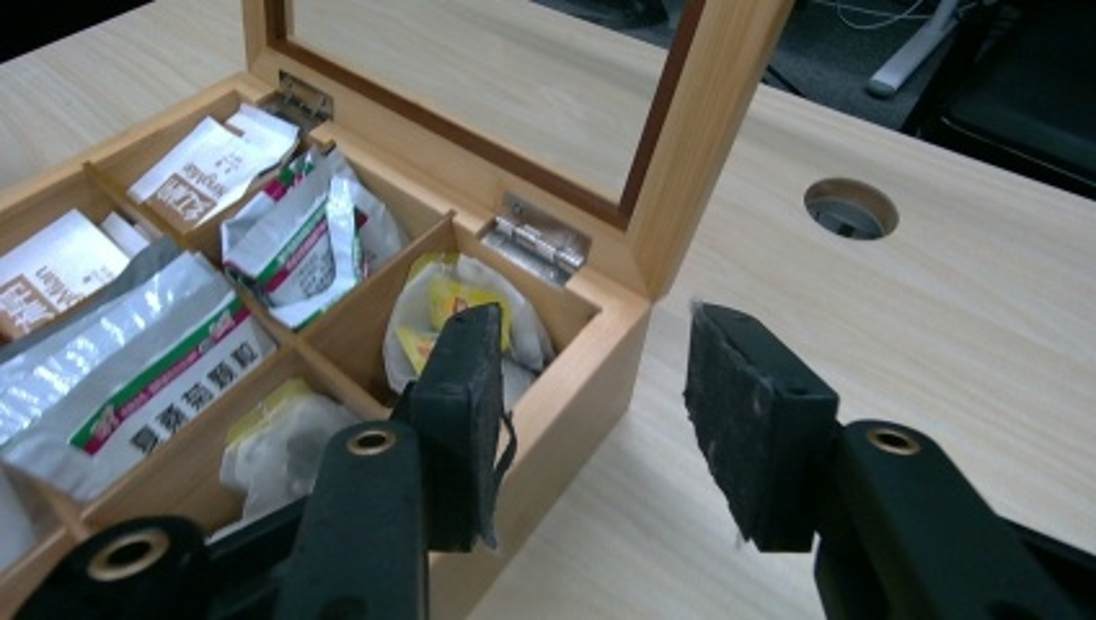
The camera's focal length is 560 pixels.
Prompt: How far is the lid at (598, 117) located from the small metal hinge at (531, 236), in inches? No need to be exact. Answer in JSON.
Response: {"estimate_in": 8}

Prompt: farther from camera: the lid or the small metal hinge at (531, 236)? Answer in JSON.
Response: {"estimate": "lid"}

